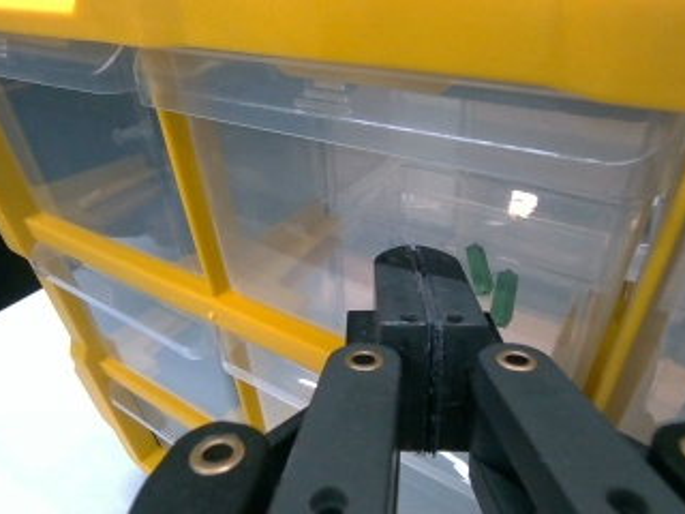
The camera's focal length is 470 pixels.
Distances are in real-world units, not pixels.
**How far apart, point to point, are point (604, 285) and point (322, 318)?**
7.9 cm.

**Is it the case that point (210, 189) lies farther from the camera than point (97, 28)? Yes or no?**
Yes.

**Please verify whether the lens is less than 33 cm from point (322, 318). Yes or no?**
Yes.

